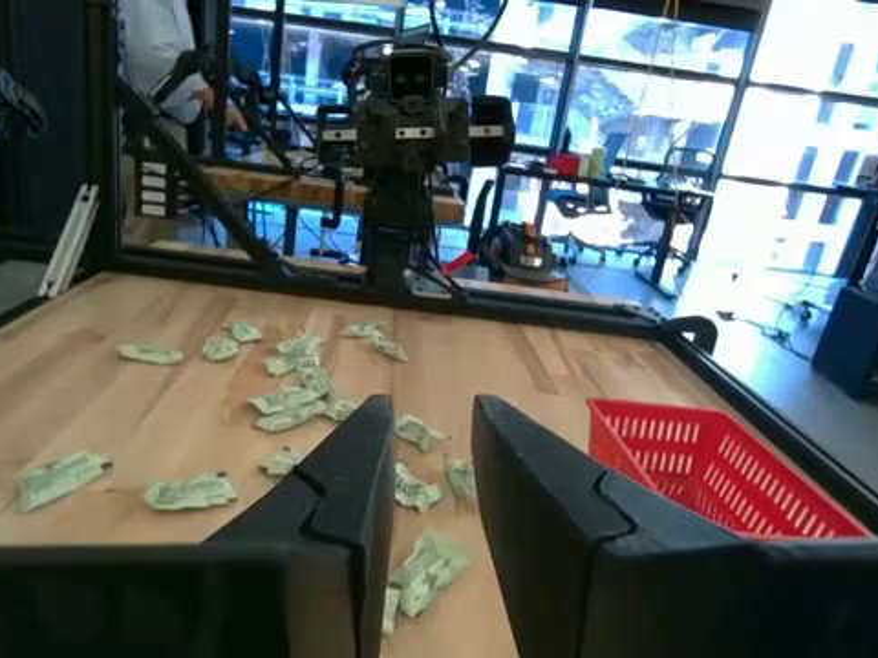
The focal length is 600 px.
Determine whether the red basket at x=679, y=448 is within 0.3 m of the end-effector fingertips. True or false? false
